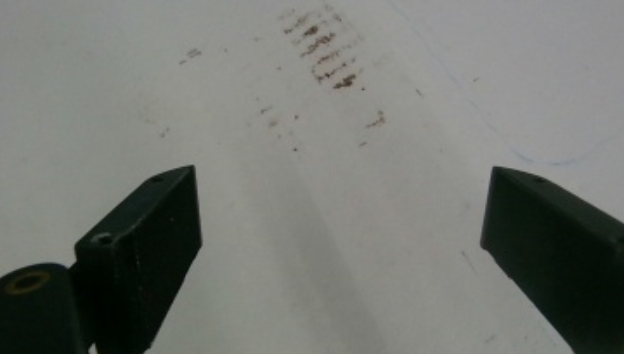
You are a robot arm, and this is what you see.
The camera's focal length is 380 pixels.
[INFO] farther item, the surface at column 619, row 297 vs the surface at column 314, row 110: surface at column 314, row 110
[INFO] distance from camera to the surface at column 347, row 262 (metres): 0.211
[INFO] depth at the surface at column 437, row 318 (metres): 0.204
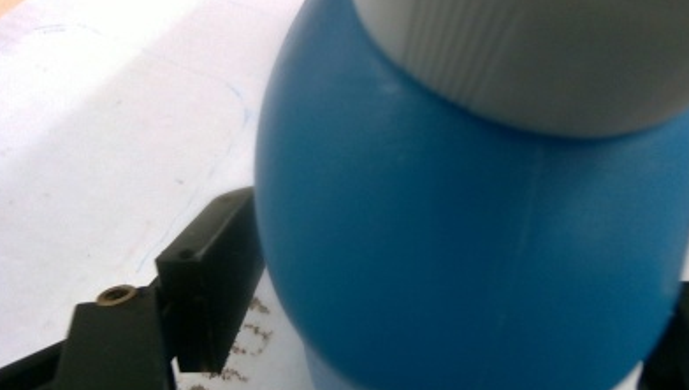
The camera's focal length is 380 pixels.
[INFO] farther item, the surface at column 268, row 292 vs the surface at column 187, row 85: surface at column 187, row 85
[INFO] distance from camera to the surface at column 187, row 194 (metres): 0.217
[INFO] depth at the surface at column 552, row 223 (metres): 0.060
